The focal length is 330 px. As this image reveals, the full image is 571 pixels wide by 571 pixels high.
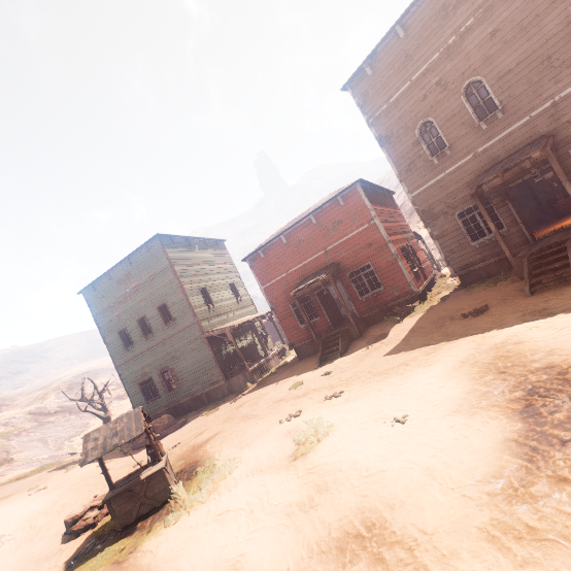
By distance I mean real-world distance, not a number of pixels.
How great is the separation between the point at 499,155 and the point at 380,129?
5114 mm

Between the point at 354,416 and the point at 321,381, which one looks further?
the point at 321,381

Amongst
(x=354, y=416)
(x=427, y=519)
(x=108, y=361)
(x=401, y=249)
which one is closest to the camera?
(x=427, y=519)

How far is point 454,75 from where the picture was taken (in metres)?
12.7

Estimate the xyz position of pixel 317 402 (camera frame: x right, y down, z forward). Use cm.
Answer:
(94, 346, 975)

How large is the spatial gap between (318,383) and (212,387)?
1062cm

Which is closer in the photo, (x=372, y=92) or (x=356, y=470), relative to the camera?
(x=356, y=470)

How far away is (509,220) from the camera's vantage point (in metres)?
12.8

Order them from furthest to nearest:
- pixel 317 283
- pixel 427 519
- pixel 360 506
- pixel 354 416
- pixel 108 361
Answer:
pixel 108 361, pixel 317 283, pixel 354 416, pixel 360 506, pixel 427 519

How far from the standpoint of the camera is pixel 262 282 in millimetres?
20223

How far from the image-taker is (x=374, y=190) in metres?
19.0

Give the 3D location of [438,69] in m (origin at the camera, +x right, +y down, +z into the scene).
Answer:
(5.91, -8.36, 12.97)

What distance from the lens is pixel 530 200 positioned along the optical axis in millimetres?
18632

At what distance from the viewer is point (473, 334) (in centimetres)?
904

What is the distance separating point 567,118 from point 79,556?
18.3 meters

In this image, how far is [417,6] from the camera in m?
12.8

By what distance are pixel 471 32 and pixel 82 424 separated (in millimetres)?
47178

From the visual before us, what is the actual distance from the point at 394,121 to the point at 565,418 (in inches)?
547

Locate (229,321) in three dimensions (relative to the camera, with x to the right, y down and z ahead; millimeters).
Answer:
(-4059, 2543, 23521)

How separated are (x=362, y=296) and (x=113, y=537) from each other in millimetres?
13700

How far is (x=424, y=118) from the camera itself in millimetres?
13836

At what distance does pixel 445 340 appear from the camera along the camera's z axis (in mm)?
9593

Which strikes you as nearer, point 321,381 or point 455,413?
point 455,413
